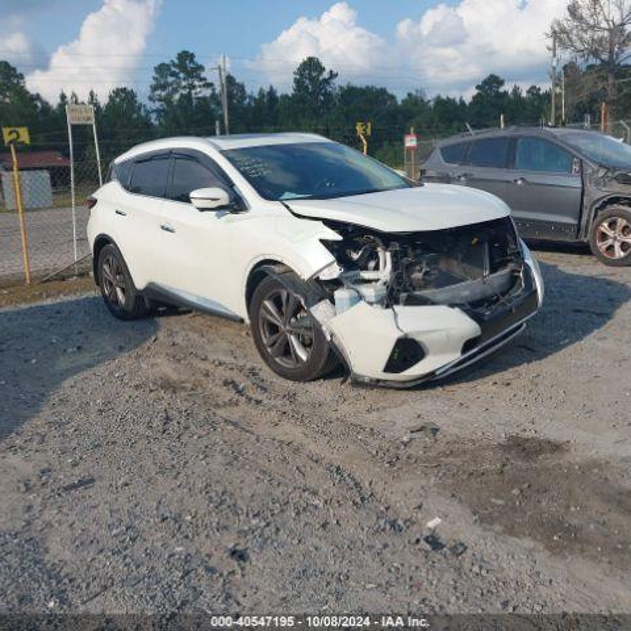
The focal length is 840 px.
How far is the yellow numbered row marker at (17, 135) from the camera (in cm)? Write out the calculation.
Edge pixels: (2, 136), (29, 135)
Actual span parallel to the image plane ~ 36.0 cm
Span in pixels = sqrt((29 - 2)**2 + (136 - 135)**2) = 27 px
Distance from the camera = focal length * actual span / span in pixels = 840 * 36.0 / 27 = 1120.0 cm
